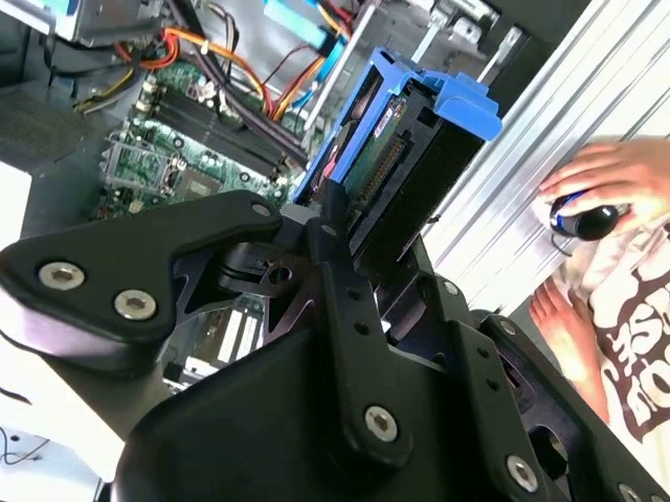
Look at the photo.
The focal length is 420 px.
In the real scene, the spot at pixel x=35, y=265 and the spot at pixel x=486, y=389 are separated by eight centimetres, point to point.
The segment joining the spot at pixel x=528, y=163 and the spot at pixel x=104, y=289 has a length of forty-seven centimetres.
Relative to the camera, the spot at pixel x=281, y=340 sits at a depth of eight centimetres.
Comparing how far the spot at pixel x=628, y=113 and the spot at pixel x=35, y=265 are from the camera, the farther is the spot at pixel x=628, y=113.
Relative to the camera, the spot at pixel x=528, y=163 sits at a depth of forty-six centimetres.
